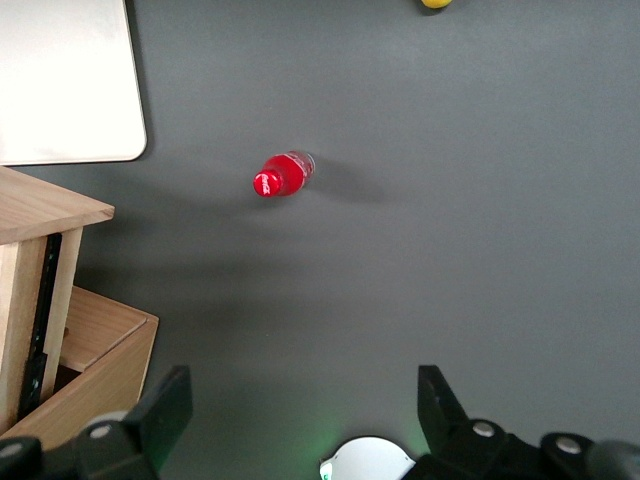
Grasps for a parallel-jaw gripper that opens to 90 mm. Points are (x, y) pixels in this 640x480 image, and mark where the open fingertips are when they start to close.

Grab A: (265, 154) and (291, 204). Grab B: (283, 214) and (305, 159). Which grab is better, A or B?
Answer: A

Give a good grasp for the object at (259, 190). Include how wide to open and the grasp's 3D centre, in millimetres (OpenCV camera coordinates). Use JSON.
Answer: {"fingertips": [[265, 157], [291, 200]], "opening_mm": 54, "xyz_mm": [-51, -67, 422]}

